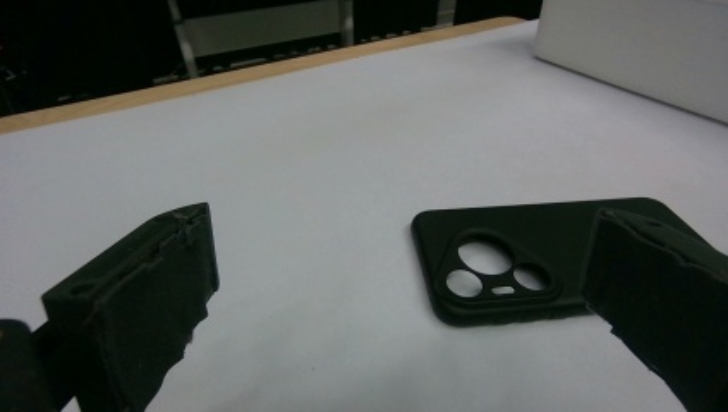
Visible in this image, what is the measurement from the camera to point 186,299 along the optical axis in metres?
0.08

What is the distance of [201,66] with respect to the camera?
64.72 inches

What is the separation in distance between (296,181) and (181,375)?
14.5cm

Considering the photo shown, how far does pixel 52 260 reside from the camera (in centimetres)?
20.8

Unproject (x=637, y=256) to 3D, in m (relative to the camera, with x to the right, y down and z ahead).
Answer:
(0.055, 0.010, 0.074)

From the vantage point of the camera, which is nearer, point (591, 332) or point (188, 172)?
point (591, 332)

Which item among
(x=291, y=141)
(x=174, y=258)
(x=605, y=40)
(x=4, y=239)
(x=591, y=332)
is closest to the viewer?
(x=174, y=258)

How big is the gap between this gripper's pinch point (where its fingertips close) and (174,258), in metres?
0.06

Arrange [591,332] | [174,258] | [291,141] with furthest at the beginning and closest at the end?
1. [291,141]
2. [591,332]
3. [174,258]

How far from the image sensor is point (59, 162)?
0.935 feet

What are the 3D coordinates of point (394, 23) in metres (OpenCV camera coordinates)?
(0.186, -1.139, 2.307)

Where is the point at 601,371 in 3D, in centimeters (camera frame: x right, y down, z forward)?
(10.4, 7.2, 16.2)

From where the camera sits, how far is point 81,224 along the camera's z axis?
0.760ft

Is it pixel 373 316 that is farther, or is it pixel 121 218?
pixel 121 218

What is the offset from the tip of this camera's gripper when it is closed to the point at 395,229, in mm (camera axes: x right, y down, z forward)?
(10, 7, 117)

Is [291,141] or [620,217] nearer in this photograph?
[620,217]

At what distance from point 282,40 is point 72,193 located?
1644 millimetres

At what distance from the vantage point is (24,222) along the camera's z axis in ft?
0.76

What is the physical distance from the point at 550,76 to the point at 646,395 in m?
0.36

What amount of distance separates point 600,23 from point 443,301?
1.218 ft

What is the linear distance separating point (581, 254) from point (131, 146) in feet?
1.09

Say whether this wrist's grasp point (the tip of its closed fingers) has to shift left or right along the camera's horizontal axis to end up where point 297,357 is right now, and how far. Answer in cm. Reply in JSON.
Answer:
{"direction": "left", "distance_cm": 3.9}

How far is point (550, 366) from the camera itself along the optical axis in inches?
6.45

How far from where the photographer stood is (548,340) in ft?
0.57

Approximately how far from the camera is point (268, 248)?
0.22 m

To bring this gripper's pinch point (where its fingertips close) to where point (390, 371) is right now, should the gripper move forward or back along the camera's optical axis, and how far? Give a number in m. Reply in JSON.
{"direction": "forward", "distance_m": 0.048}

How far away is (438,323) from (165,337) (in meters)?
0.14
